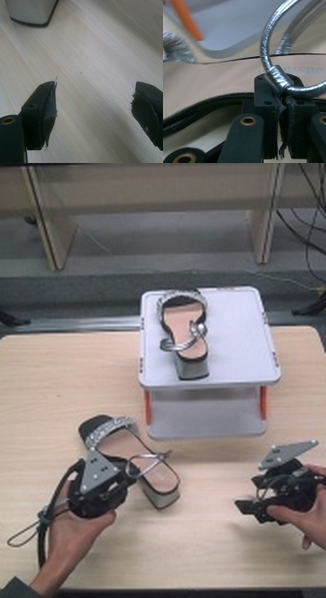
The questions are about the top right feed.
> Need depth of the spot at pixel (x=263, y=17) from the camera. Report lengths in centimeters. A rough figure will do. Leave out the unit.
26
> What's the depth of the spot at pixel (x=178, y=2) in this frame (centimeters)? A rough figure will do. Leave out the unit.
23
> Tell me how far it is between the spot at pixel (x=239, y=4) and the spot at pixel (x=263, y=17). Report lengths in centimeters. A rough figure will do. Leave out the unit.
5
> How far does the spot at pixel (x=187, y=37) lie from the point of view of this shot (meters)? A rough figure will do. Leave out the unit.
0.25
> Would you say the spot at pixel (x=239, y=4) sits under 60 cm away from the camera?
yes
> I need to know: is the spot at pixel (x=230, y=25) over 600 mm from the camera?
no
